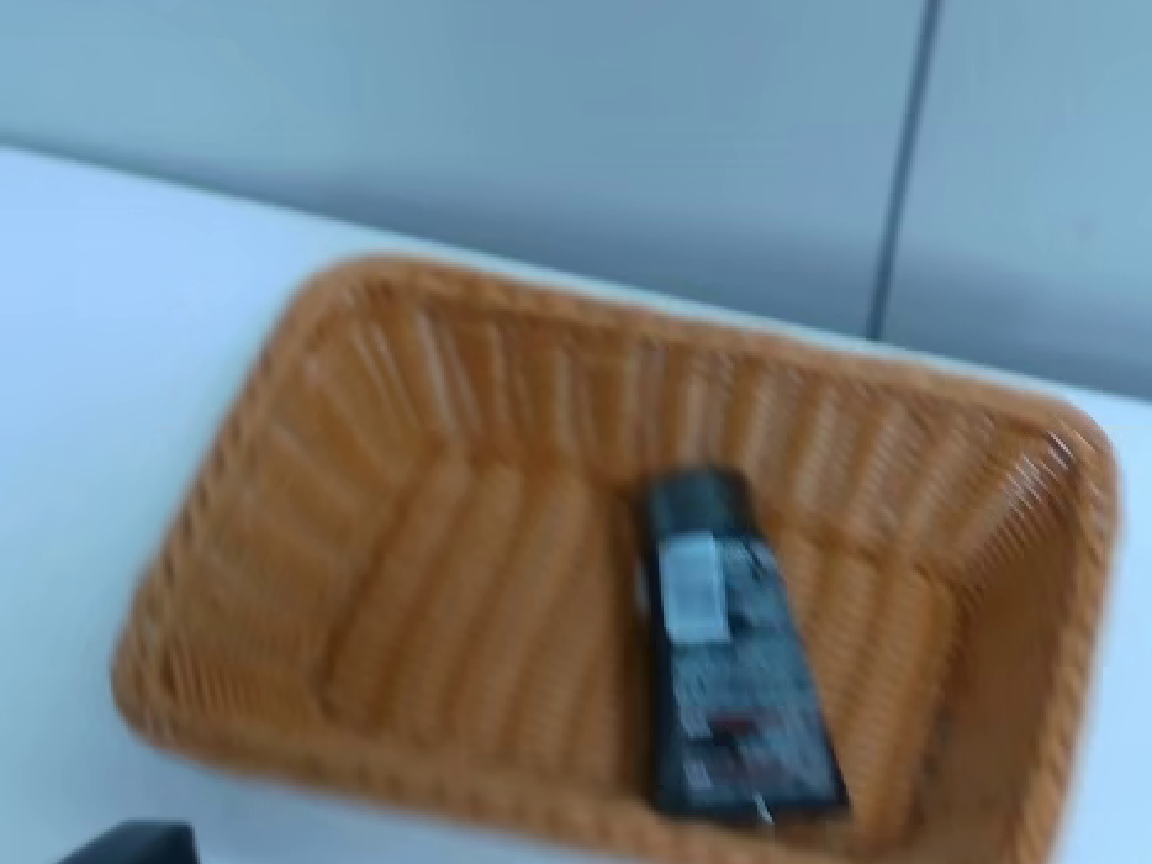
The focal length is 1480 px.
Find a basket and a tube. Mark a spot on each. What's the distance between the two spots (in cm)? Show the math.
Basket: pixel (272, 524), depth ~ 51.4 cm
Tube: pixel (726, 650), depth ~ 50.3 cm
Difference in the image plane ~ 16.2 cm
Depth difference = 51.4 - 50.3 = 1.1 cm
Straight-line distance = sqrt(difference in the image plane**2 + depth difference**2) = sqrt(16.2**2 + 1.1**2) = 16.2 cm
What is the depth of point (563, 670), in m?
0.54
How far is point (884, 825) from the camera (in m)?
0.52
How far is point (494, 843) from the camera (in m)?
0.53
